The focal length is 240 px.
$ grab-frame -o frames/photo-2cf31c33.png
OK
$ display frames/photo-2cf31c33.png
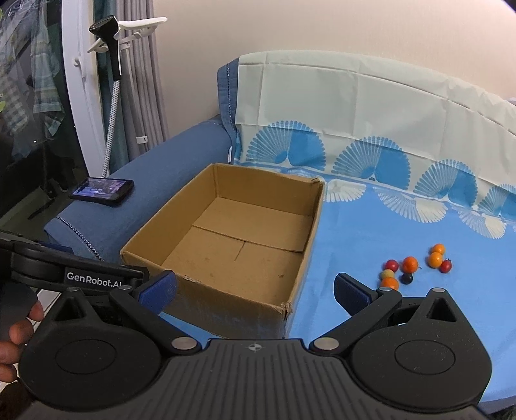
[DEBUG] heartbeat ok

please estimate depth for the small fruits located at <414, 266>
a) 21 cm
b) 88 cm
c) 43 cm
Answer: c)
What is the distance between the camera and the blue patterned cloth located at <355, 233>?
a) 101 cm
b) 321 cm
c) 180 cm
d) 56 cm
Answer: d)
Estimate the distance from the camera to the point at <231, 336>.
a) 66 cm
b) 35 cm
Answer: b)
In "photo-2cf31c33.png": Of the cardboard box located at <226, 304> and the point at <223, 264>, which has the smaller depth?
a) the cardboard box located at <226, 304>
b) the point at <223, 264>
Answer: a)
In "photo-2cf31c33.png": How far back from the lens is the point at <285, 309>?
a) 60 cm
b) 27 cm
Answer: b)
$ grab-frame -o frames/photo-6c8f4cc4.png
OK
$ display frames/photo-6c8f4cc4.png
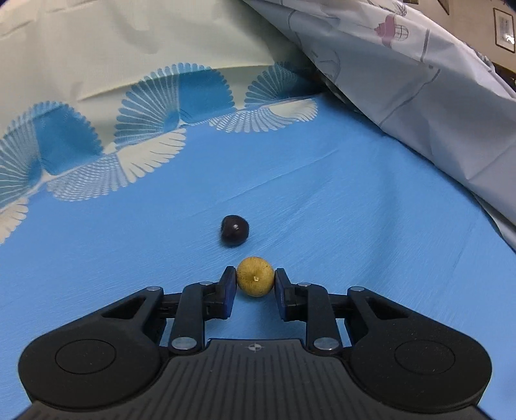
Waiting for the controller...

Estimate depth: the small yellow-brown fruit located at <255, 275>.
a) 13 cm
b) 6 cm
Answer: a)
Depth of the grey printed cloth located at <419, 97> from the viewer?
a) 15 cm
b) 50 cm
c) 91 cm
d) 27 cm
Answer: d)
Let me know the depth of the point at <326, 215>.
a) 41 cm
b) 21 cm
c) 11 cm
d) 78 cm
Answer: b)
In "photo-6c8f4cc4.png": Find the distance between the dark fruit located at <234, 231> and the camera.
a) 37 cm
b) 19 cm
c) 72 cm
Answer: b)
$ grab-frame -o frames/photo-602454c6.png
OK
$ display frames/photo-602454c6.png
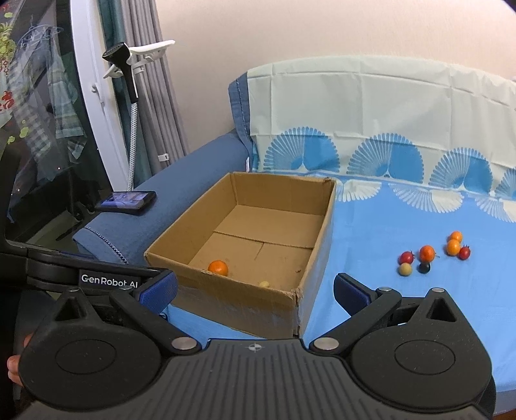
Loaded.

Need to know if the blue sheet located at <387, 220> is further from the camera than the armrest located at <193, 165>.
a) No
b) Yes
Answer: a)
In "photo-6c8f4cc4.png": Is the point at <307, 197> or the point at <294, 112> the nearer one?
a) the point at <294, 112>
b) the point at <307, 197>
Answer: b)
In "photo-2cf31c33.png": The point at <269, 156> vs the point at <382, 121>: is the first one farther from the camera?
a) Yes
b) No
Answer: a)
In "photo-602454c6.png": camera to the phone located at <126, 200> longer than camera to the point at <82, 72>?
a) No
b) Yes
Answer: a)
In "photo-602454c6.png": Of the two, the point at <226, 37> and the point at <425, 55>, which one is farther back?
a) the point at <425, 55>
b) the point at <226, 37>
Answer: b)
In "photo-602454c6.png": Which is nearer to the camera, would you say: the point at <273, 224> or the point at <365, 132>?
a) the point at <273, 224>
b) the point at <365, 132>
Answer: a)
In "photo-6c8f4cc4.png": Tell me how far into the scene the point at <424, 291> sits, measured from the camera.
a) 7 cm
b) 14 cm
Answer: b)
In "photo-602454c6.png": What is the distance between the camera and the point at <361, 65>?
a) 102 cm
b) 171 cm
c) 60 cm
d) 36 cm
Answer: c)
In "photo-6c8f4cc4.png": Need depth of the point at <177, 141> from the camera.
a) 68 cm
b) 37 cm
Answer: b)
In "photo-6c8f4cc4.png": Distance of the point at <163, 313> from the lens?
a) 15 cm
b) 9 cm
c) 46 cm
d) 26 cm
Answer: b)
